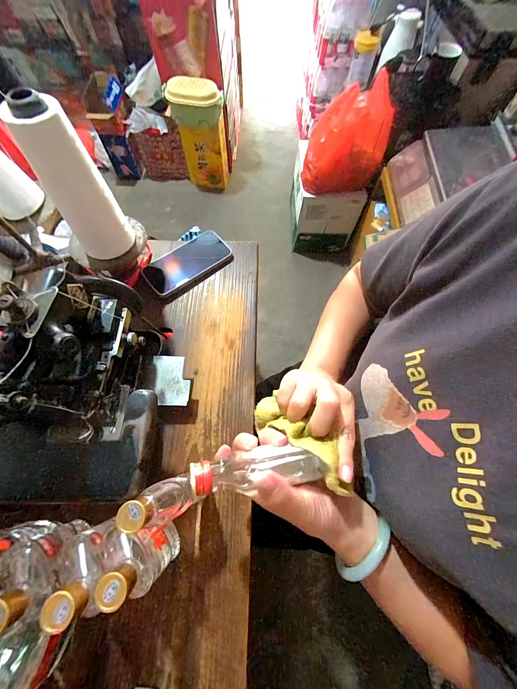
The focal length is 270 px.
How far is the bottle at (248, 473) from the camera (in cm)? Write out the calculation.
Opposite edges: (189, 484), (319, 457)
True size ≈ 12.1 cm
Size in the image = √((319 − 189)² + (484 − 457)²) = 133 px
Depth = focal length × true size ÷ size in the image = 270 × 12.1 ÷ 133 = 24.6 cm
